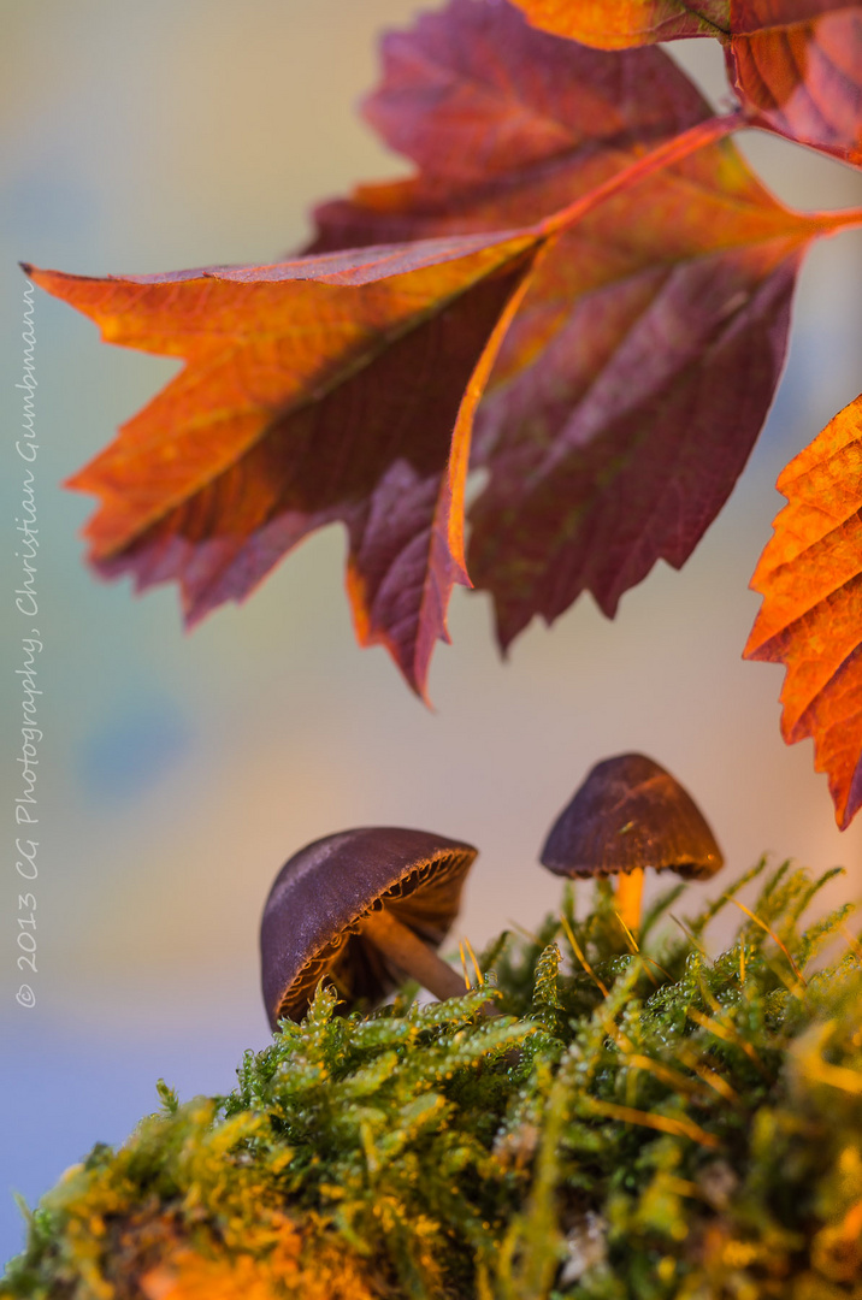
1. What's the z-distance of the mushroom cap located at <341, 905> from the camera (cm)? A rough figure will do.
10 centimetres.
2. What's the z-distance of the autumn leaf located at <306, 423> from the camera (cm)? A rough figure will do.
12 centimetres.
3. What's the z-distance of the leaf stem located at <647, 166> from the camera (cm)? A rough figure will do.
10 centimetres.
